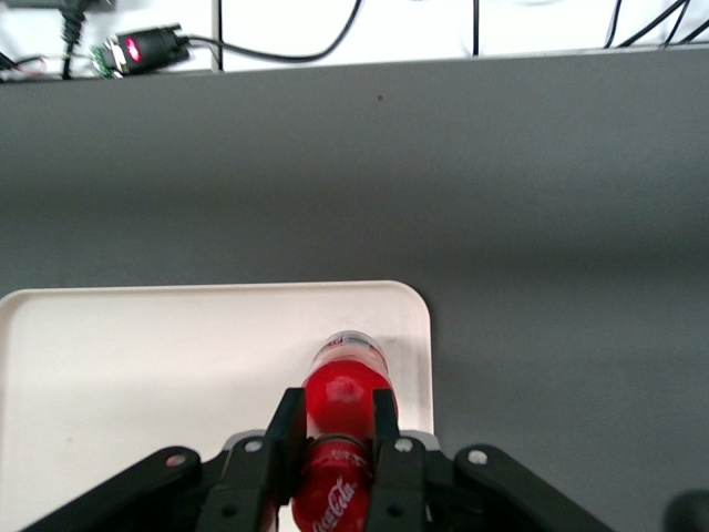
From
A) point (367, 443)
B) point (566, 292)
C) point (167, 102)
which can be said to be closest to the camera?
point (367, 443)

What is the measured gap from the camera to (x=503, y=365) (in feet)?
1.154

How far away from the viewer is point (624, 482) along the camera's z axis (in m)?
0.340

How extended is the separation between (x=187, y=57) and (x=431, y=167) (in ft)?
0.858

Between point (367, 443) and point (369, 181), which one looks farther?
point (369, 181)

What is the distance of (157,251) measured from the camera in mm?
369

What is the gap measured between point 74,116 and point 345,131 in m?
0.246

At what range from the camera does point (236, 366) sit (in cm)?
35.8

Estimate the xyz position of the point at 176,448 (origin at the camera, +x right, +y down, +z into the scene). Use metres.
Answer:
(-0.047, 0.047, 0.109)

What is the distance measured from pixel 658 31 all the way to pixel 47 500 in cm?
66.8

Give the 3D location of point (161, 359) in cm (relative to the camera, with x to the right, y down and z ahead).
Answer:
(-16.9, 7.9, 36.0)

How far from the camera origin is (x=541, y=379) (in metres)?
0.350

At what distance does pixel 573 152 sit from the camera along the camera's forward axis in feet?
1.207

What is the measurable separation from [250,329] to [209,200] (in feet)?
0.390

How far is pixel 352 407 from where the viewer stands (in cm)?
17.1

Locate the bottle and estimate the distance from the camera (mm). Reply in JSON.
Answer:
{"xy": [346, 408], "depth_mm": 171}

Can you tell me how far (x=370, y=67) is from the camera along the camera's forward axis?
0.380 metres

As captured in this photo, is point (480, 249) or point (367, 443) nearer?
point (367, 443)
